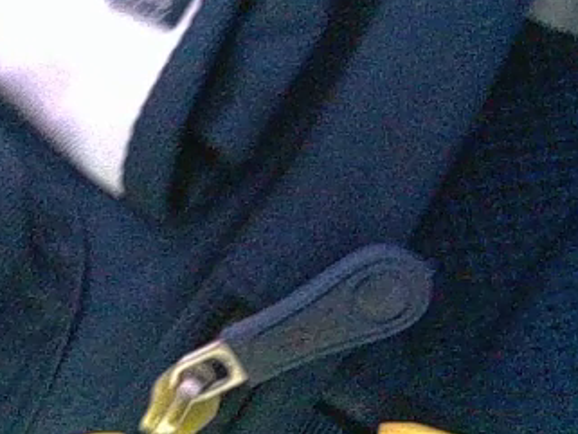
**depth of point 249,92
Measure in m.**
0.118 metres

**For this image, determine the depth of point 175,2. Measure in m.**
0.123 metres

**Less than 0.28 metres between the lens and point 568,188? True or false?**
True

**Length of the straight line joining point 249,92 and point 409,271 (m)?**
0.040 metres

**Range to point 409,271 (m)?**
0.102 metres

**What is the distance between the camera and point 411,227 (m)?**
0.116 metres

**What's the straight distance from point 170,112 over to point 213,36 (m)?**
0.015 metres

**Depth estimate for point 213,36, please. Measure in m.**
0.118 metres

